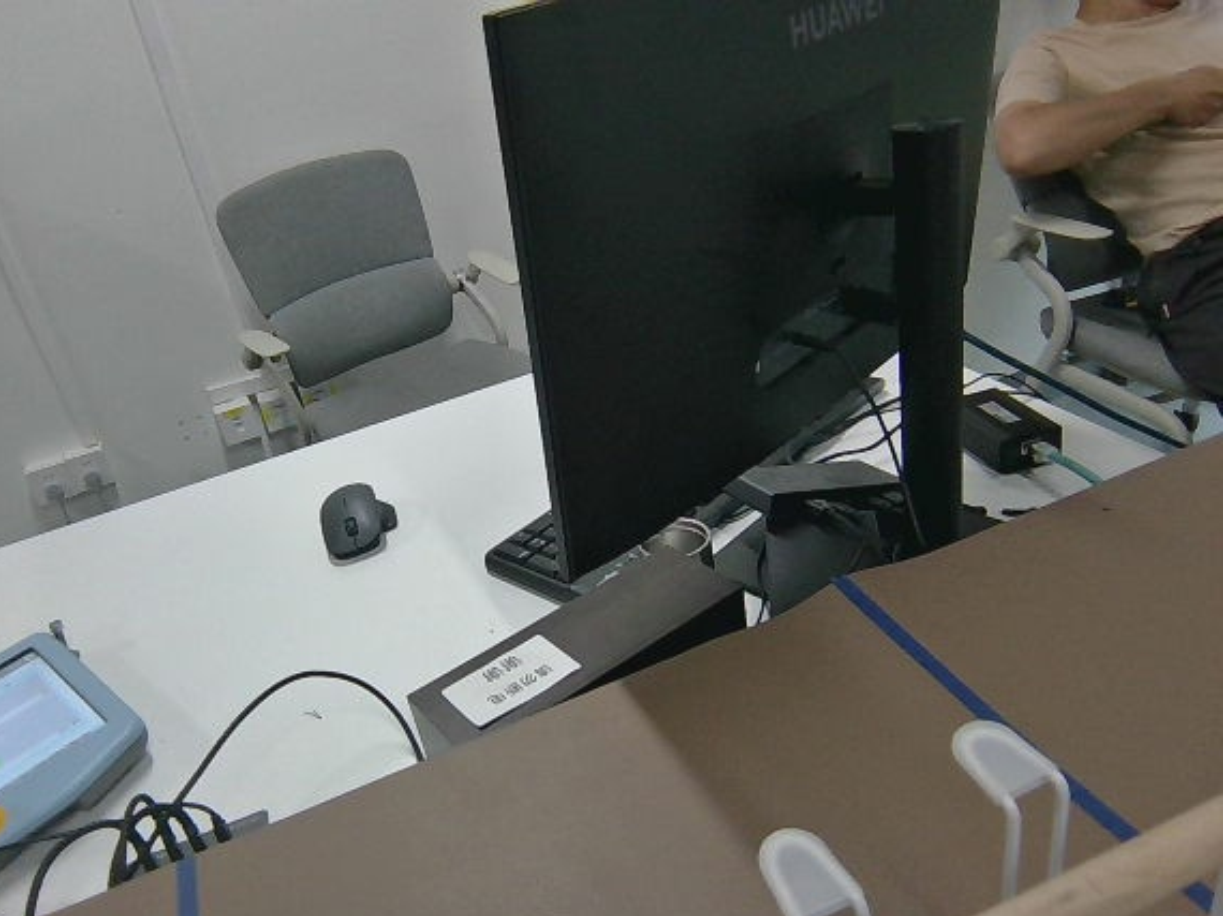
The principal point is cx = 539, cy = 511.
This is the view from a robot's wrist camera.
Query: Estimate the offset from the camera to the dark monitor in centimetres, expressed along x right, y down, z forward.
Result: (8.5, -20.0, 54.0)
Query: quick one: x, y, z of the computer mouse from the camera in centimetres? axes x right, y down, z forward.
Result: (-17.2, 0.8, 94.1)
